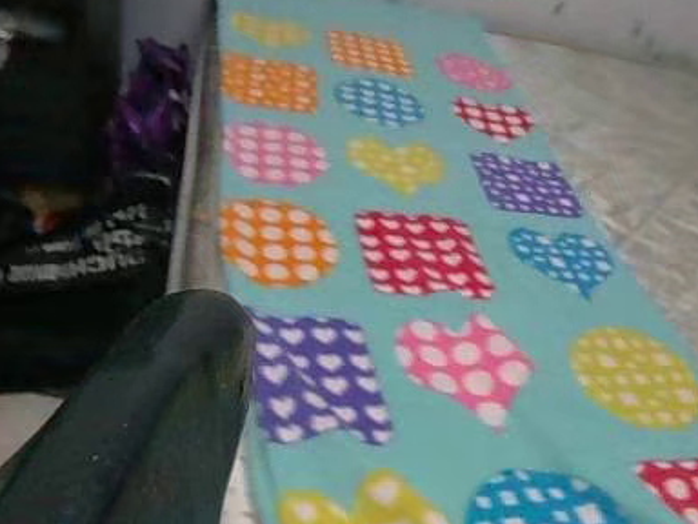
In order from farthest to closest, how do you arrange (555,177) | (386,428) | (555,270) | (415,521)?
(555,177)
(555,270)
(386,428)
(415,521)

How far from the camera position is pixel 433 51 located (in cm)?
120.0

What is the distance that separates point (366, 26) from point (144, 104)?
0.37 meters

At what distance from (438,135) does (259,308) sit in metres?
0.44

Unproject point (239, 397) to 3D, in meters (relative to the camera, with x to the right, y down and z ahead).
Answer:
(-0.014, 0.017, 0.096)

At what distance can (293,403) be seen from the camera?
1.797 feet

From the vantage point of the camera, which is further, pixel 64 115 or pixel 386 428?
pixel 64 115

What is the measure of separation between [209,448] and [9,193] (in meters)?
1.11

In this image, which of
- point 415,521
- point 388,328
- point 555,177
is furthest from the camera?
point 555,177

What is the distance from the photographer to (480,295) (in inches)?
28.04

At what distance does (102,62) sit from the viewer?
3.619 feet

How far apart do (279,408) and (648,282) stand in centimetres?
47.1

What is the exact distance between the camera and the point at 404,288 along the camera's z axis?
697 mm

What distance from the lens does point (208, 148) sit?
859mm

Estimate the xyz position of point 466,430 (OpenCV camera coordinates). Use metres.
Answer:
(0.092, 0.132, 0.566)

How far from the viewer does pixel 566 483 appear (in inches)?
21.26

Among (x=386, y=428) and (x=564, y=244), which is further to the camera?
(x=564, y=244)

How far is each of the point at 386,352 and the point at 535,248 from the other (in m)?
0.27

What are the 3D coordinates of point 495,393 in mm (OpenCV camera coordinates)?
(123, 111, 604)

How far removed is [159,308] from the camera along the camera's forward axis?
3.77 inches

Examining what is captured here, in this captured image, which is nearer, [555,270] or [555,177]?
[555,270]

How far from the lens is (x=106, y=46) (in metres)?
1.12

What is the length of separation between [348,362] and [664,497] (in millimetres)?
273
